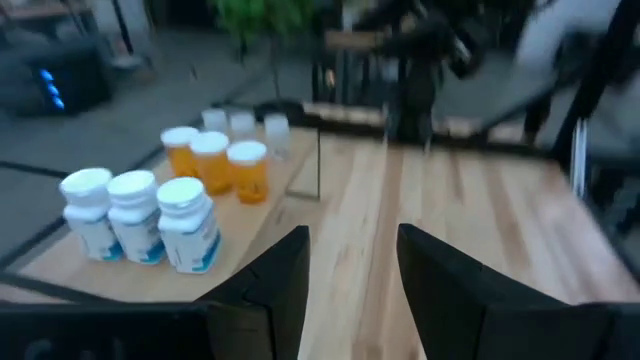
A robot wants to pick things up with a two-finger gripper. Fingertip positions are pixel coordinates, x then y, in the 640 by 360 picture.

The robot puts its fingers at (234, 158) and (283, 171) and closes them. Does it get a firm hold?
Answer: No

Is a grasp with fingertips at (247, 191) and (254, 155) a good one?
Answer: Yes

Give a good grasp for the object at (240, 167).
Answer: [[216, 185], [280, 161]]

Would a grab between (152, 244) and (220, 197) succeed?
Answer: Yes

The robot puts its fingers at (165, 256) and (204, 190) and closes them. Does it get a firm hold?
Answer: Yes

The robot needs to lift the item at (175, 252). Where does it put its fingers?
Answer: [[154, 223], [220, 214]]

